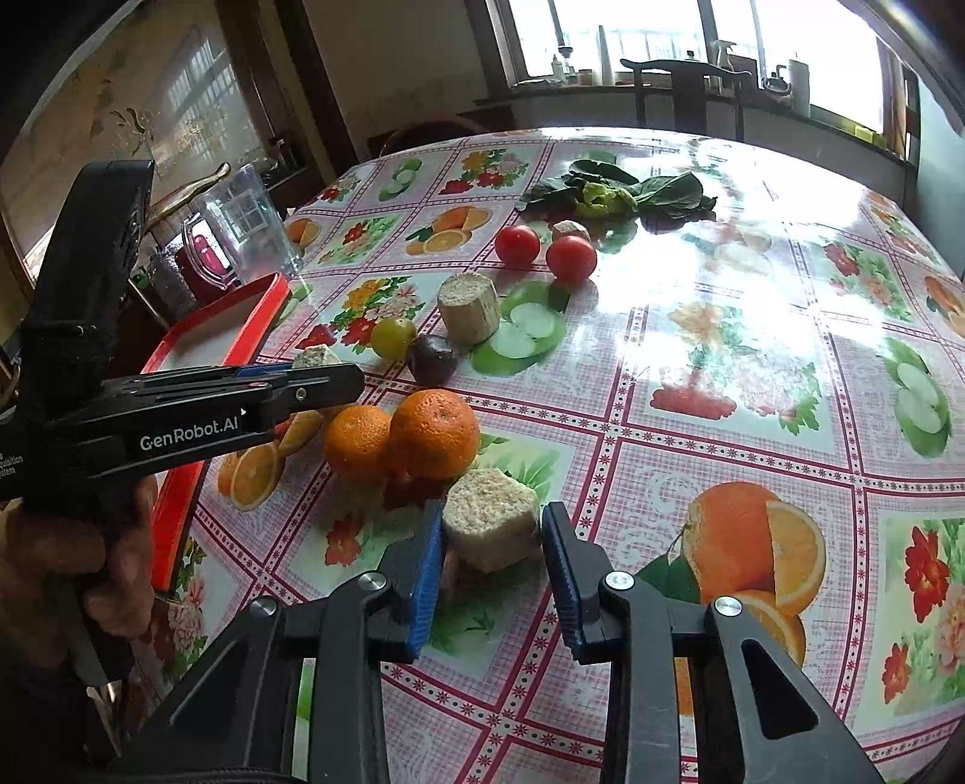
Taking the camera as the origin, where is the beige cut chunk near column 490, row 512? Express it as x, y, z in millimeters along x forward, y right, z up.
[107, 0, -29]
